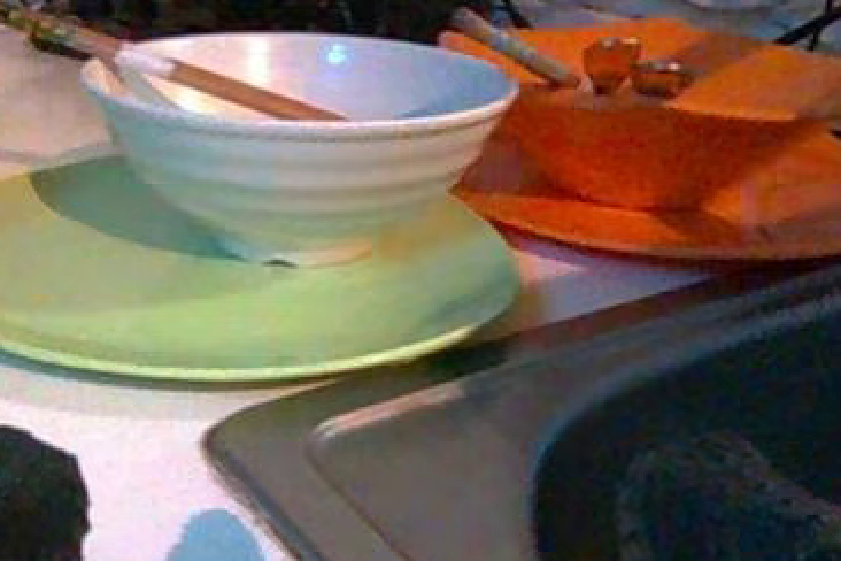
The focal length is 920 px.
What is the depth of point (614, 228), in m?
0.397
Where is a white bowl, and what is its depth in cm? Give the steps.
Location: (290, 191)
Edges: (122, 148), (481, 148)
Size in the image = 481 - 122 = 359 px
Physical size ≈ 12.2 cm
Distance = focal length × physical size / size in the image = 920 × 12.2 / 359 = 31.3 cm
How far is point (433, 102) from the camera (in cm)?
36.4
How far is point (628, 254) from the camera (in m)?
0.383
